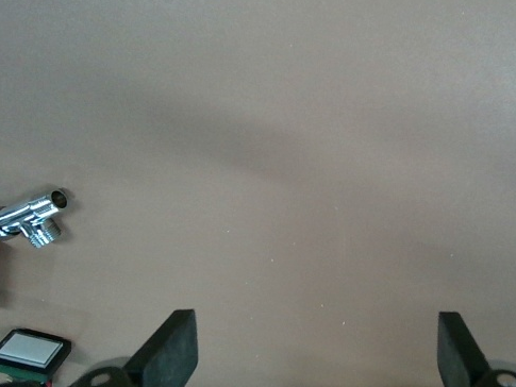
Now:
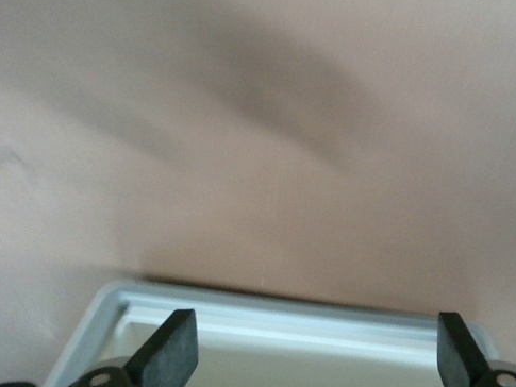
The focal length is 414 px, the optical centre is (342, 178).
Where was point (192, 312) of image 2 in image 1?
on the gripper
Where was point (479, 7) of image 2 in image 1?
[481, 310]
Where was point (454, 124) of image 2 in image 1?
hidden
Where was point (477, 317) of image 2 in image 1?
out of view
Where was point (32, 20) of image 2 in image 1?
[252, 361]
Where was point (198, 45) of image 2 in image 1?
[339, 355]
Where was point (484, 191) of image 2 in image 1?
out of view
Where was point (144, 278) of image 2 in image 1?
out of view
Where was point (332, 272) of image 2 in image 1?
out of view
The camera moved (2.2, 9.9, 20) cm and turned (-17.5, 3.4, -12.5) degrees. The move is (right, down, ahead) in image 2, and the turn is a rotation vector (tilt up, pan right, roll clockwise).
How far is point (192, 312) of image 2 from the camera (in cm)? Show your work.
Same point in image 1: it moves with the camera, so can't triangulate
Estimated depth ~ 14.7 cm
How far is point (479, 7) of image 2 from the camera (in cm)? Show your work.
Same point in image 1: (481, 310)
Lens distortion: small
Corrected for the turn = (481, 310) rotated by (17.5, -3.4, 12.5) degrees = (431, 201)
Parallax in y = 201 - 7 = 194 px
Pixels from centre = 201 - 178 = 23 px
Depth = (focal length * move down - pixels from centre * move ahead) / parallax = (414 * 9.9 - 23 * 20) / 194 = (4098.6 - 460) / 194 = 3638.6 / 194 = 18.8 cm
